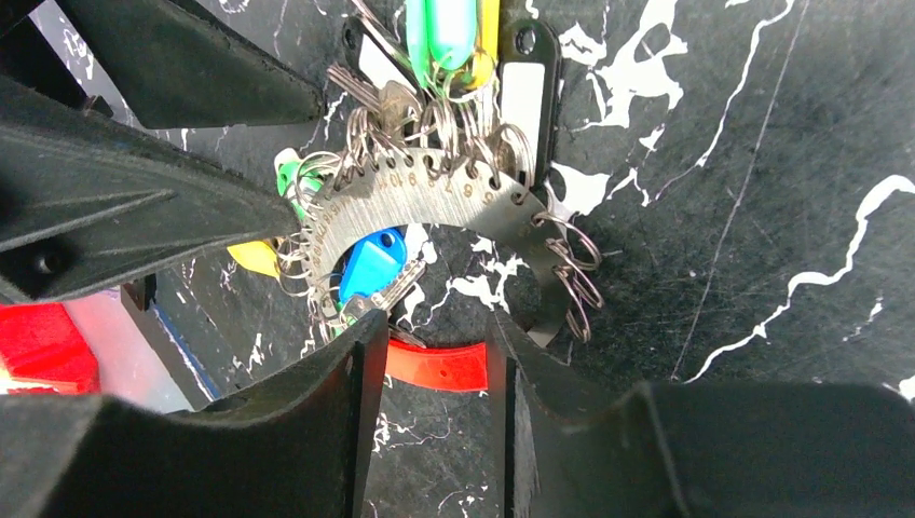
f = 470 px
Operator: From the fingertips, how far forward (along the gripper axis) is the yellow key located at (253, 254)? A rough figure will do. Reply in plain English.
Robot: The forward offset of the yellow key located at (253, 254) from the gripper's fingertips along the tool axis is 3 inches.
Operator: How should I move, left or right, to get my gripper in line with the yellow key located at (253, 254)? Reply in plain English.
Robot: For alignment with the yellow key located at (253, 254), the direction of travel is left.
